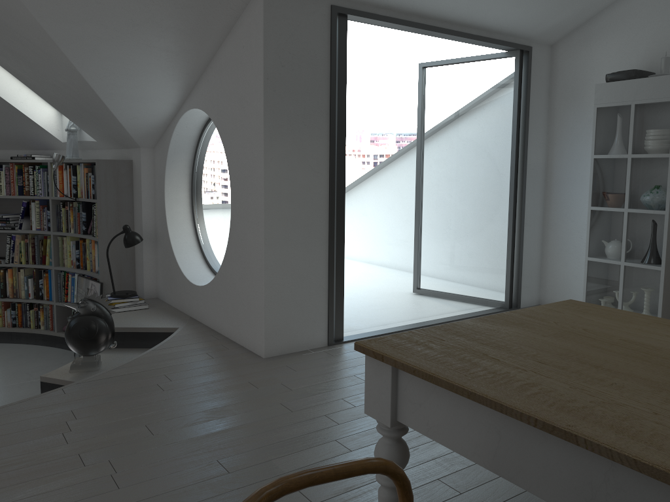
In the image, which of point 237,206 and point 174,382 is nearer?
point 174,382

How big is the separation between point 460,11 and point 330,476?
13.7 feet

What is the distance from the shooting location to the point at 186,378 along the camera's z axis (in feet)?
11.6

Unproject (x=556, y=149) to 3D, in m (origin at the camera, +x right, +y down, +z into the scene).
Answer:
(2.07, -0.79, 5.42)

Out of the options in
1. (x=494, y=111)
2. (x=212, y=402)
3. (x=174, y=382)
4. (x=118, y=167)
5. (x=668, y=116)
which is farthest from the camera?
(x=494, y=111)

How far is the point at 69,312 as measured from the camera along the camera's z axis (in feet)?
21.3

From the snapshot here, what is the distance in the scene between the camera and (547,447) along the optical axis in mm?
1155

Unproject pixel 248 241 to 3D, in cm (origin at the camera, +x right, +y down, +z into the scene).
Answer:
(-60, 6, 404)

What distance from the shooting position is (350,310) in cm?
531

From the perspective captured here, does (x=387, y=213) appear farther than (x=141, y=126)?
Yes

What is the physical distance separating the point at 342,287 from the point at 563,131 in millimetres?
2669

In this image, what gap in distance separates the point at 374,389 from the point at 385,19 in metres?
3.34

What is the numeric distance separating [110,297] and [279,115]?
8.51 ft

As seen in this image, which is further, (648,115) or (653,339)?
(648,115)

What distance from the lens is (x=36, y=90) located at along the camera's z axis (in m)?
5.37

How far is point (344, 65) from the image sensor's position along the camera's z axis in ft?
13.5

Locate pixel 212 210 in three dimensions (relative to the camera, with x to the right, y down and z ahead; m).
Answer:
(-4.23, -0.81, 20.09)

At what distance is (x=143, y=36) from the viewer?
12.9 feet

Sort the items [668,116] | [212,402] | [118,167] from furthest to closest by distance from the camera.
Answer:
[668,116] → [118,167] → [212,402]

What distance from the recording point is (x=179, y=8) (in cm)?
374

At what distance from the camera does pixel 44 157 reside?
6364mm

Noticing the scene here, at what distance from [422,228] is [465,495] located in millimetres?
24618

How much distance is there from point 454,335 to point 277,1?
2837mm
